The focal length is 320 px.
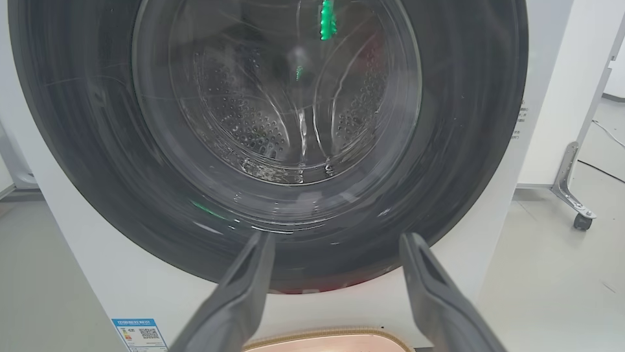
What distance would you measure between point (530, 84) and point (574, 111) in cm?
76.6

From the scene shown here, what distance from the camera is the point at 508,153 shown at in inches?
14.35

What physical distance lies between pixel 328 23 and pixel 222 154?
19.8 centimetres

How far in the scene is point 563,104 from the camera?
0.87 m

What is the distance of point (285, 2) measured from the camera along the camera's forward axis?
356 millimetres

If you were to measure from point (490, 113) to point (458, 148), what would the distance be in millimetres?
47

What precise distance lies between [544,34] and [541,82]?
0.05 metres

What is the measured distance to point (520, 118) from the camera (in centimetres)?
34.9

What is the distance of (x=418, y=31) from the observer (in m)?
0.32

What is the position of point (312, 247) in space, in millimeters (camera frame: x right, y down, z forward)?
(0, 93, 402)

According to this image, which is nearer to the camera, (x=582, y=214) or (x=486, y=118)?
(x=486, y=118)

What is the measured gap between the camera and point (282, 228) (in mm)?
409

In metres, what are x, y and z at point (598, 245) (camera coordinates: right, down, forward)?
(0.777, 0.183, 0.757)

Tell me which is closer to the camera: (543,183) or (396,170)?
(396,170)

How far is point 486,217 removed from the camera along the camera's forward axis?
15.73 inches

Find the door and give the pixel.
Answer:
(266, 91)

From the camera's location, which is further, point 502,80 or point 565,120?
point 565,120

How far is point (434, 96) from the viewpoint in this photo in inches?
13.13
